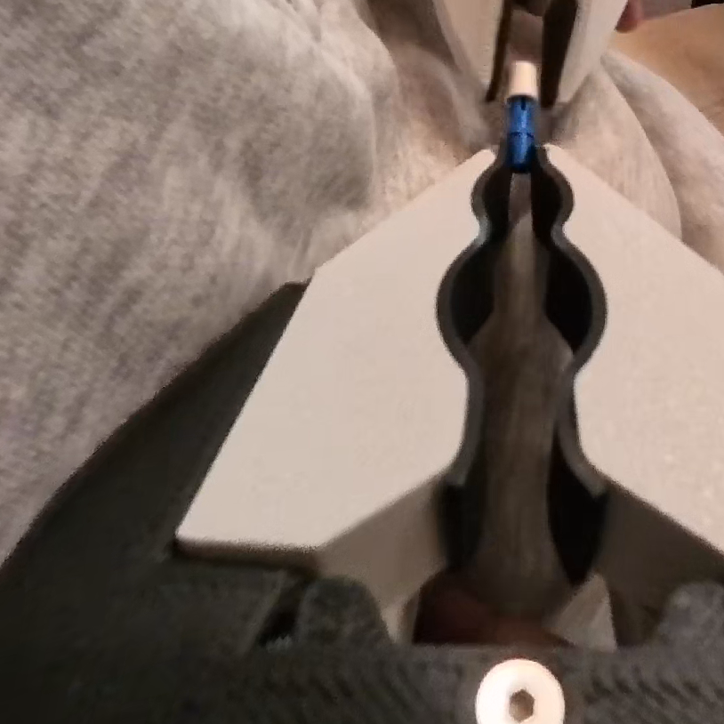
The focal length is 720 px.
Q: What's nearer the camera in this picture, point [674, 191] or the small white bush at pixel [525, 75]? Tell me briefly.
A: The small white bush at pixel [525, 75] is the nearer one.
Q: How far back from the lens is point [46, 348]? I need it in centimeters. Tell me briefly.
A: Roughly 8.3 centimetres from the viewpoint.
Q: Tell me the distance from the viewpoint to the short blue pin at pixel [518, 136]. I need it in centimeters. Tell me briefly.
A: Somewhere near 13.0 centimetres.
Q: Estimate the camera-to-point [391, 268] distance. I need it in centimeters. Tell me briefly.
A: It's about 9.9 centimetres away.
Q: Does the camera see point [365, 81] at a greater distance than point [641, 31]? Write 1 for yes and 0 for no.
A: 0
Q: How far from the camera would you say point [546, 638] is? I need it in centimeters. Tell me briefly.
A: It's about 13.7 centimetres away.
